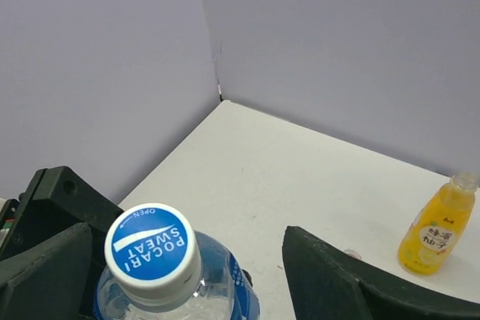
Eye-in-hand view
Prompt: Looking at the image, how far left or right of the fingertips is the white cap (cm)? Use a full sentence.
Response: With respect to the gripper tips, the lateral displacement of the white cap is 1.0 centimetres left.

